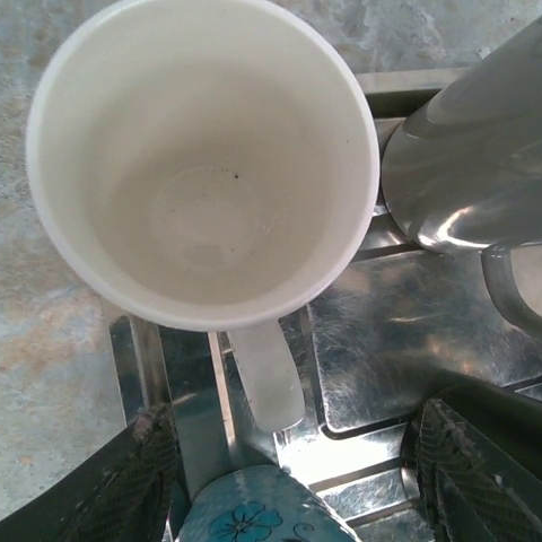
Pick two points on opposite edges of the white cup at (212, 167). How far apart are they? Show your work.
Actual size ≈ 8.2 cm
Endpoints: (65, 43), (339, 273)
Apparent size = √((339 − 65)² + (273 − 43)²) = 358 px
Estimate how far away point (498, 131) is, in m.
0.139
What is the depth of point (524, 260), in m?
0.245
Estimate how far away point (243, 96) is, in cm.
13.9
